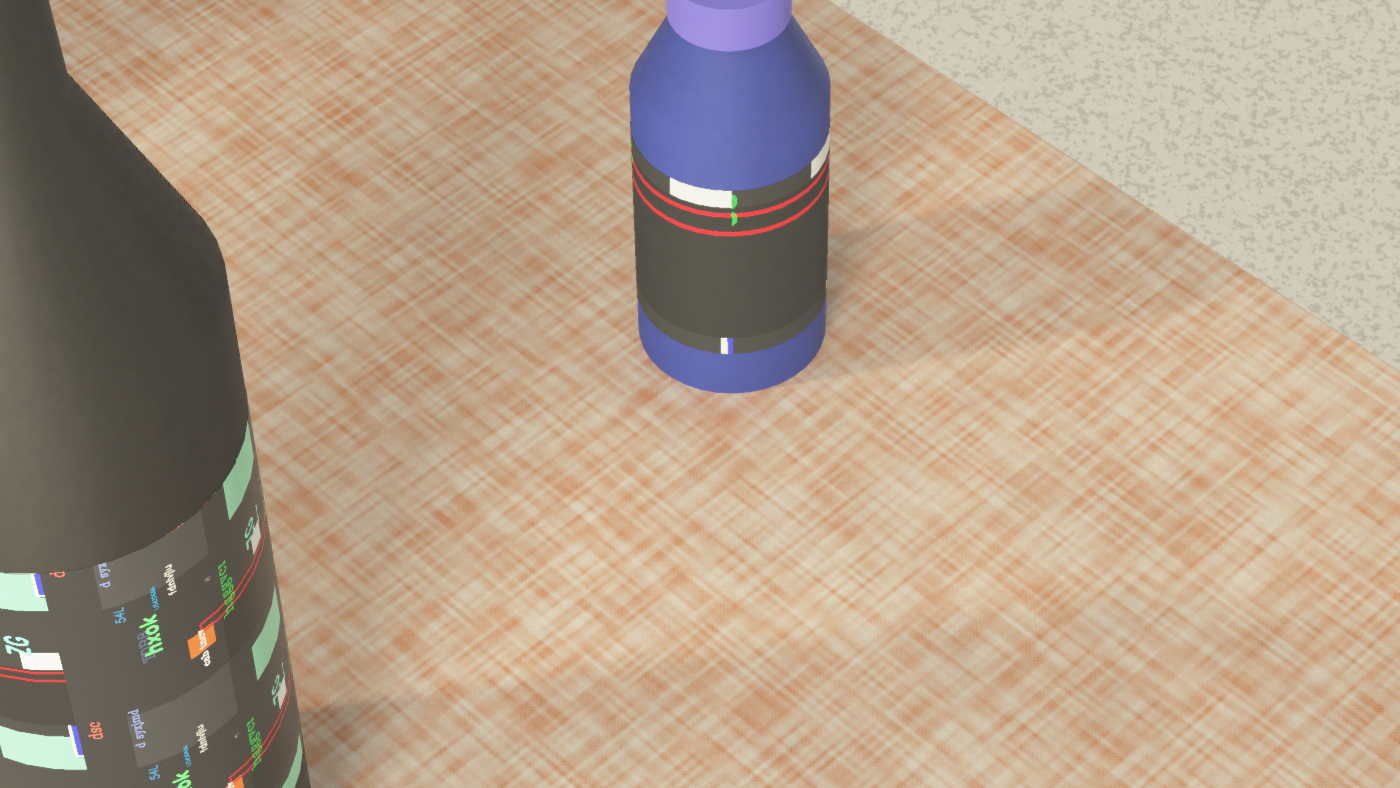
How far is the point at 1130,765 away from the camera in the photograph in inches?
31.76

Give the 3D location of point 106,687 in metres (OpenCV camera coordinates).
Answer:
(-0.118, 0.058, 0.684)

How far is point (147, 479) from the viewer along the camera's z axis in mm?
648

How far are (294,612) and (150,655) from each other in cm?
15.9

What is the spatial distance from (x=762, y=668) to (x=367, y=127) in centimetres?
21.9

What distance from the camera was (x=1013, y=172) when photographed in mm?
941

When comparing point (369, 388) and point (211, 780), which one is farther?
point (369, 388)

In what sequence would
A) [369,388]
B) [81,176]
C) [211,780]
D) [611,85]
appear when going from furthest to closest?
[611,85]
[369,388]
[211,780]
[81,176]

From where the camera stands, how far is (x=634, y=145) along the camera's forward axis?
84.7cm

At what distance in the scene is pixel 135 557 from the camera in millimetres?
660

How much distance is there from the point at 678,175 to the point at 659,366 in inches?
2.92

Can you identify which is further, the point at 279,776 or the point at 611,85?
the point at 611,85

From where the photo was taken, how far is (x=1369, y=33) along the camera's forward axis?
229.2cm

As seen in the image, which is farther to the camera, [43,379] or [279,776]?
[279,776]

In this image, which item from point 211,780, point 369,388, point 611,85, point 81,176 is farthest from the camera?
point 611,85

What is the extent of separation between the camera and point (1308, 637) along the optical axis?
83.2 centimetres

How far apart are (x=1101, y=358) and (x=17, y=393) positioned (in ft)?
1.158

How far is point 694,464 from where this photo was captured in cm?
87.2

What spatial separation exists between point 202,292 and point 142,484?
0.038 meters

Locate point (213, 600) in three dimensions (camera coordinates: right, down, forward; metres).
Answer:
(-0.097, 0.041, 0.685)

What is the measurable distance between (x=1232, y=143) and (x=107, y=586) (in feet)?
5.373

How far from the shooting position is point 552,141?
95.2 cm

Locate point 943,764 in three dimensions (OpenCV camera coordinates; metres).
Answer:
(0.057, 0.087, 0.808)
